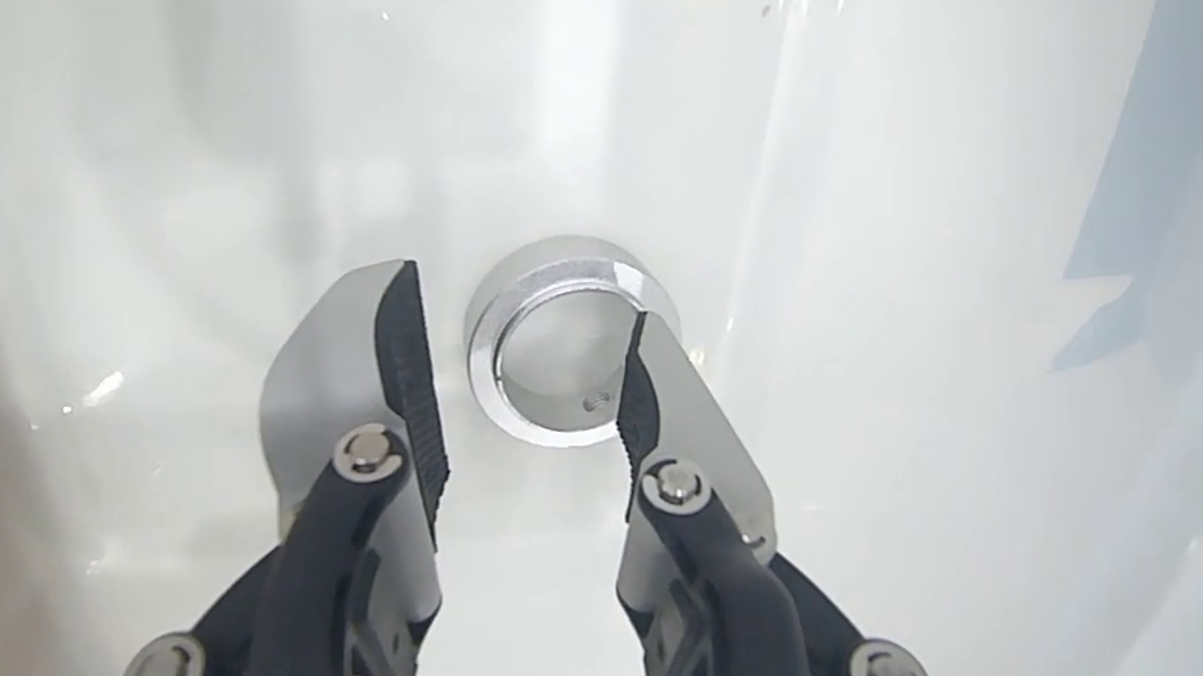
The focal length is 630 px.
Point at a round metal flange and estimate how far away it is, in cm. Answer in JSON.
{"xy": [552, 315], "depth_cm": 14.3}
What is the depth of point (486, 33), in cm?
12.2
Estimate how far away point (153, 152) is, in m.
0.121
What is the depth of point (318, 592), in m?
0.073
